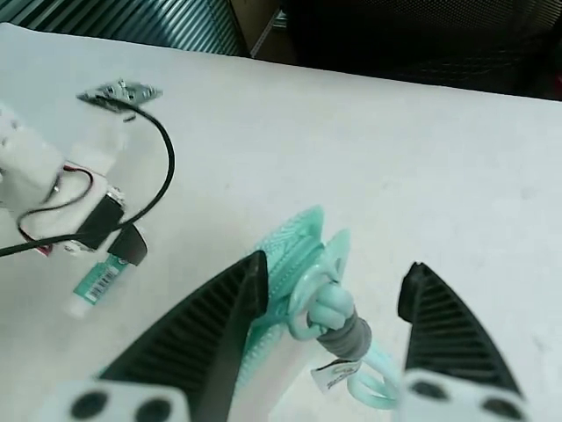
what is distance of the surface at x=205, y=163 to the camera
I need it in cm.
approximately 36.7 cm
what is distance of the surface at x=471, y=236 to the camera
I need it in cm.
approximately 30.5 cm
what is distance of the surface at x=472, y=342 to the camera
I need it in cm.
approximately 9.1 cm
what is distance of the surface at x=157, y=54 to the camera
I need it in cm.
approximately 43.1 cm
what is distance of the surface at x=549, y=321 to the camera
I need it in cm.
approximately 27.4 cm
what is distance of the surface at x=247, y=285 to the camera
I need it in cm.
approximately 11.8 cm
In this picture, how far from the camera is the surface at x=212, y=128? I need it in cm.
approximately 38.1 cm
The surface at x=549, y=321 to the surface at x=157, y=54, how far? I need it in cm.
approximately 42.7 cm
